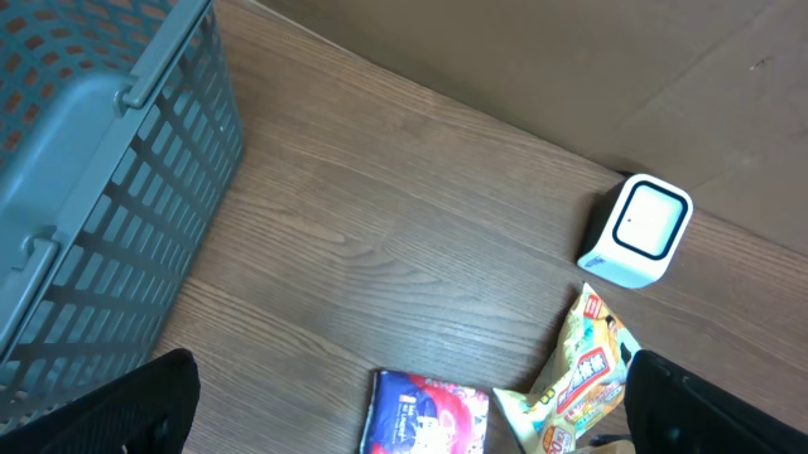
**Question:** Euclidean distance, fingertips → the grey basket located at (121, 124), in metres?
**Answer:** 0.256 meters

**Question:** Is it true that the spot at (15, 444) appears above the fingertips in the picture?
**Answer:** no

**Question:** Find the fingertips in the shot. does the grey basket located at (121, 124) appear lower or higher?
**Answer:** higher

